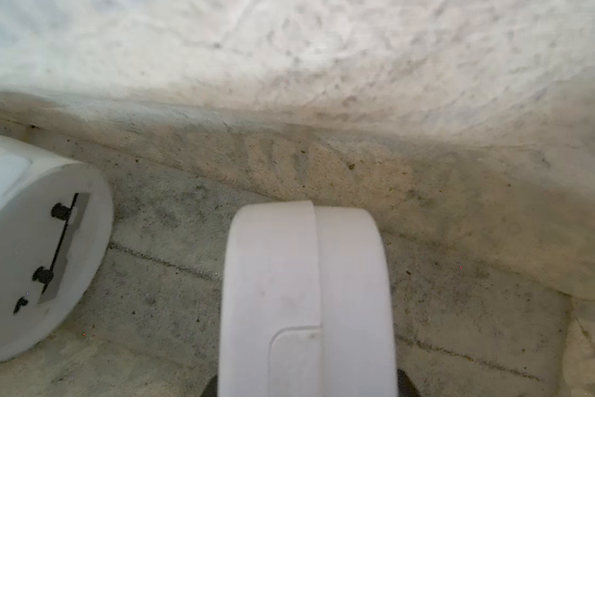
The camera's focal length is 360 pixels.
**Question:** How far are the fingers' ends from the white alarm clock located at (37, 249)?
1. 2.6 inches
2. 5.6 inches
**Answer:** 2

